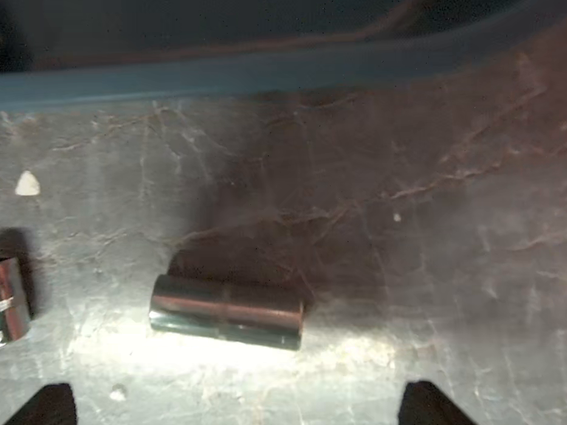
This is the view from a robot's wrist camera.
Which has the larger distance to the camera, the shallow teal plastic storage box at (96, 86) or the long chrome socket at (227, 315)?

The long chrome socket

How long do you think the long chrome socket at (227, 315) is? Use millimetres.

50 millimetres

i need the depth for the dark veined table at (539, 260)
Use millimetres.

129 millimetres

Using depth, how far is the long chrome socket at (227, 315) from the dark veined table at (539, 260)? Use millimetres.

100 millimetres

